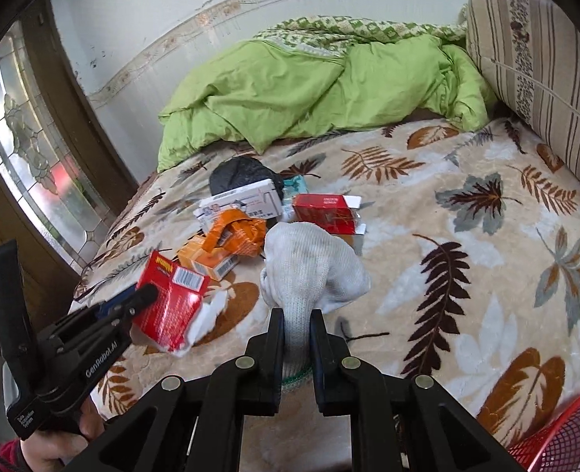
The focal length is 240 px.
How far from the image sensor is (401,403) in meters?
0.058

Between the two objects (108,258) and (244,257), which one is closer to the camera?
(244,257)

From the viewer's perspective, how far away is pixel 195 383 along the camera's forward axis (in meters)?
0.066

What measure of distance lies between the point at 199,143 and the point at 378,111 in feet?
1.624

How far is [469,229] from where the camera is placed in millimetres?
244

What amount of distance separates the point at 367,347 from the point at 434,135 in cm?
49.1

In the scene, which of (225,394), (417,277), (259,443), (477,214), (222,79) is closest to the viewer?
(225,394)

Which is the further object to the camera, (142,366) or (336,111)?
(336,111)

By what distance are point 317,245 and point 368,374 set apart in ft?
0.249

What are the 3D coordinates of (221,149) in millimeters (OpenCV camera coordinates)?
(-206, -263, 680)

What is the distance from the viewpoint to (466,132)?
1.348 feet

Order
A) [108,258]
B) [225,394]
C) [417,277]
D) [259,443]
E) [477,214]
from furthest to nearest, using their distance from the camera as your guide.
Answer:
[108,258], [477,214], [417,277], [259,443], [225,394]

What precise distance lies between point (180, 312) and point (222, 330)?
0.072m

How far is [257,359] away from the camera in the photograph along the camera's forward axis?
80 millimetres

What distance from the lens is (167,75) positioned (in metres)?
0.779

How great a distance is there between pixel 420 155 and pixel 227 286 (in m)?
0.408

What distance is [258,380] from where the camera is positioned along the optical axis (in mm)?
70

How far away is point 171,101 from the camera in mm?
723

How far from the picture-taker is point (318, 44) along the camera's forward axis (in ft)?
1.645

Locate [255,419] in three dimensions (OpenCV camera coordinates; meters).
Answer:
(-0.032, 0.166, 0.172)

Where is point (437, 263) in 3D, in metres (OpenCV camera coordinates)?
(0.163, 0.028, 0.230)

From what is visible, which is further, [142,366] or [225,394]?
[142,366]

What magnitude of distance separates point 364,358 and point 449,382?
0.268 ft
